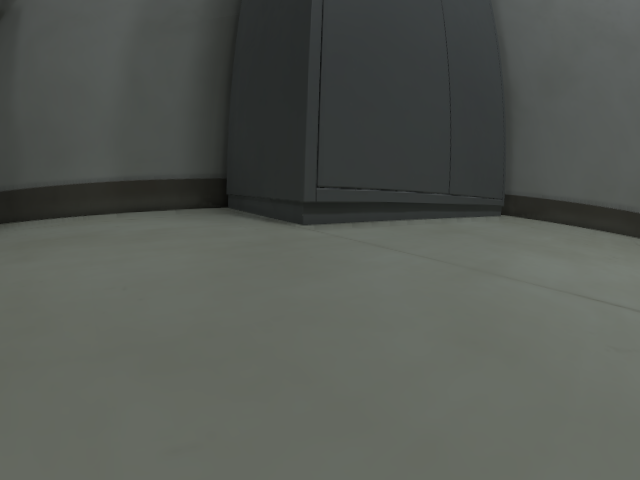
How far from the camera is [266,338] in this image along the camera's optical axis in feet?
0.409

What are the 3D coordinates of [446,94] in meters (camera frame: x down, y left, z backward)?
(-0.388, -0.337, -0.666)

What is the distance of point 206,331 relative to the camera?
0.413 feet

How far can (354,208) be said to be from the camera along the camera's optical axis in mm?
554

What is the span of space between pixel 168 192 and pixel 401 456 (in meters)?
0.840

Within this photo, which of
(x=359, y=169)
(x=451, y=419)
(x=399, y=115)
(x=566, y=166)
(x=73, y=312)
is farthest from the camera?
(x=566, y=166)

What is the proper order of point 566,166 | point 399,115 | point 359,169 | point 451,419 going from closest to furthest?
point 451,419
point 359,169
point 399,115
point 566,166

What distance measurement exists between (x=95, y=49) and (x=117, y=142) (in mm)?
302

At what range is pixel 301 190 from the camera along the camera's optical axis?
483mm

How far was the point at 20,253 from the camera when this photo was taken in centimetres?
22.0

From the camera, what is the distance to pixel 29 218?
512 millimetres

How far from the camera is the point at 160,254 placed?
0.263 metres

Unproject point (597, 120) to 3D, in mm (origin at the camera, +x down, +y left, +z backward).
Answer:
(-440, -1022, -669)

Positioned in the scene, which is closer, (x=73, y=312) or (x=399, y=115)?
(x=73, y=312)

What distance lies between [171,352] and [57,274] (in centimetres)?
17.3

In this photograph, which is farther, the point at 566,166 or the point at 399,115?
the point at 566,166

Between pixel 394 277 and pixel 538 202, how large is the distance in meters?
1.086

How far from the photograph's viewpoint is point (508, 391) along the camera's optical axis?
0.081 m

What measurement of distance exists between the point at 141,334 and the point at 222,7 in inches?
40.21

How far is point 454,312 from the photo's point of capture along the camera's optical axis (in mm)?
154

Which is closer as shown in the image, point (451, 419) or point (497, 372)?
point (451, 419)

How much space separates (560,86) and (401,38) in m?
0.798

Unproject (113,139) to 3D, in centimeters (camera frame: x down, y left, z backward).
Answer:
(-27.5, 56.4, -63.2)
